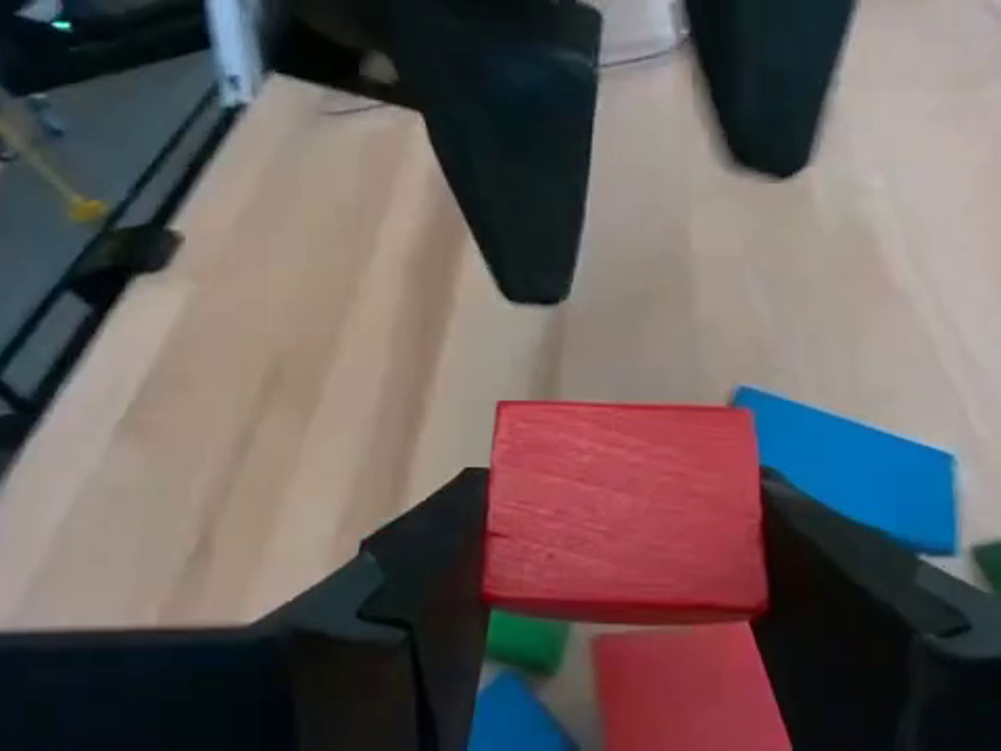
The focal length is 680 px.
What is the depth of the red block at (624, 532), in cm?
9.5
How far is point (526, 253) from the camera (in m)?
0.115
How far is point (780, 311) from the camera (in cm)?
22.6
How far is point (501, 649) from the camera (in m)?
0.170
